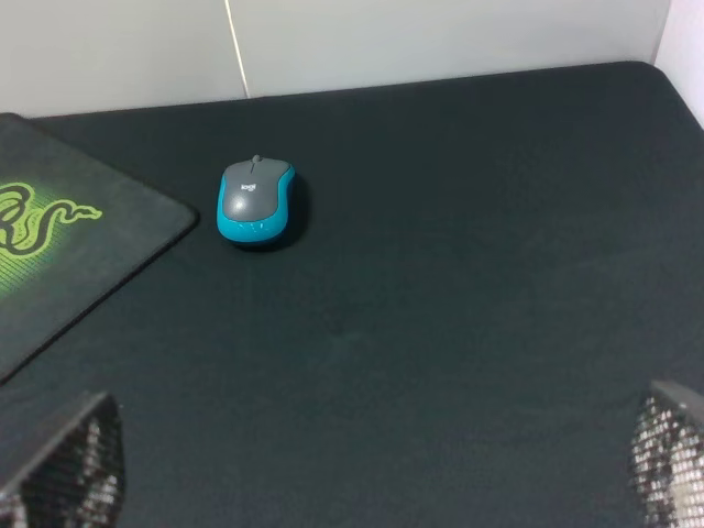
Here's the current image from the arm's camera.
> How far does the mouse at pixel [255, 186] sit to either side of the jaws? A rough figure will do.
Maybe 6 cm to the left.
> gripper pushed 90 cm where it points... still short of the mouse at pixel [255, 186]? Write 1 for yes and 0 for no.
0
